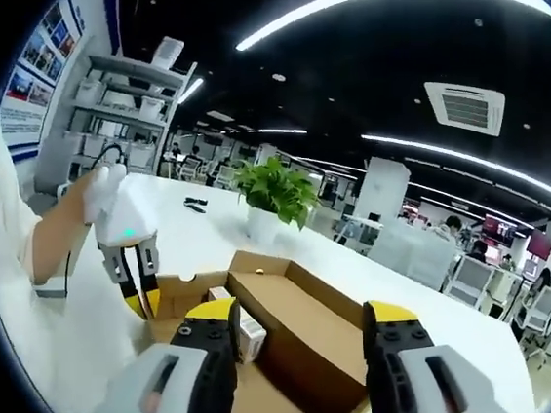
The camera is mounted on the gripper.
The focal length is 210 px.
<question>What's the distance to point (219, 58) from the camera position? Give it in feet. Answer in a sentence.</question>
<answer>By my estimate, point (219, 58) is 8.8 ft from the camera.</answer>
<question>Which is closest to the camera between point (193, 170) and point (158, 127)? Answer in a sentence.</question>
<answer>Of point (193, 170) and point (158, 127), the shallower in depth is point (158, 127).</answer>
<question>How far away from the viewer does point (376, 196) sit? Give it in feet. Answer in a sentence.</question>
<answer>The depth of point (376, 196) is 16.7 ft.</answer>
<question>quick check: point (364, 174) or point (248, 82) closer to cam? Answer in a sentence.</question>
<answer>Comparing point (364, 174) with point (248, 82), the nearer to the camera is point (248, 82).</answer>
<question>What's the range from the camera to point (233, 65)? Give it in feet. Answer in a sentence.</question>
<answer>From the viewpoint of this photo, point (233, 65) is 9.3 ft away.</answer>
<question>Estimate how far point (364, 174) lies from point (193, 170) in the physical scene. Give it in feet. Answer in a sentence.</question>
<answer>Taking depth into account, point (193, 170) and point (364, 174) are 15.0 ft apart.</answer>
